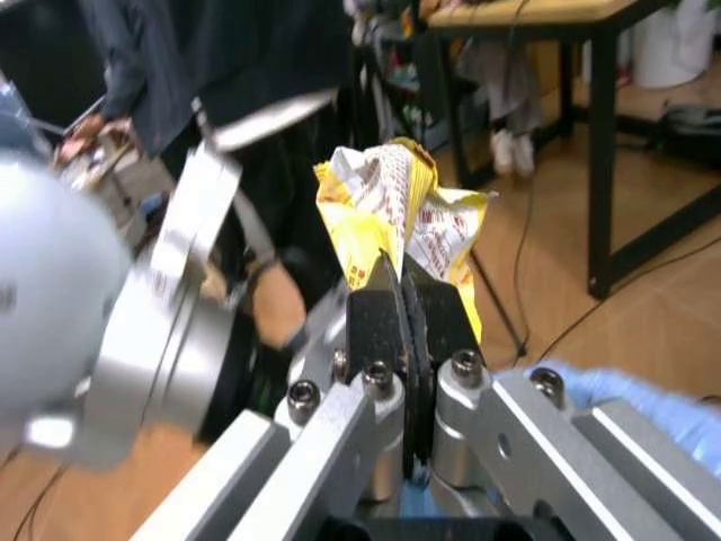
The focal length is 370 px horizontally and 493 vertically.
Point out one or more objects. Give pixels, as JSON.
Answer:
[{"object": "crumpled yellow-and-white wrapper", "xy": [390, 214]}]

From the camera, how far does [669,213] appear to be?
147.8cm

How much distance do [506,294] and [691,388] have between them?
59.5 cm

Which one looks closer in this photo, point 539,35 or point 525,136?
point 539,35

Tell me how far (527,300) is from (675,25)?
1586 mm

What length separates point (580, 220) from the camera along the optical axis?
5.327 ft

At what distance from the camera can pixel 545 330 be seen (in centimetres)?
129.9

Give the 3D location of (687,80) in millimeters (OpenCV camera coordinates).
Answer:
(1869, -797, 2055)

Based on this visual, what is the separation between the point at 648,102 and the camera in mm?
2091

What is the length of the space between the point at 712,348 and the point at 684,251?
1.233 ft

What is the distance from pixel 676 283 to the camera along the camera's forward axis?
1.244 meters

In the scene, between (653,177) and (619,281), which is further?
(653,177)

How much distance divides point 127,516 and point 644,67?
3.194 metres

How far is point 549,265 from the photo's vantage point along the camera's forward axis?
1506 mm

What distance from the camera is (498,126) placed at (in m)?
1.919

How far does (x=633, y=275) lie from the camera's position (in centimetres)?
132.5

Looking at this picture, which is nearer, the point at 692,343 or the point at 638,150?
the point at 692,343

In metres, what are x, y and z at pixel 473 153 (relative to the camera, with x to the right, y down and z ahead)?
(0.691, -0.516, 2.177)
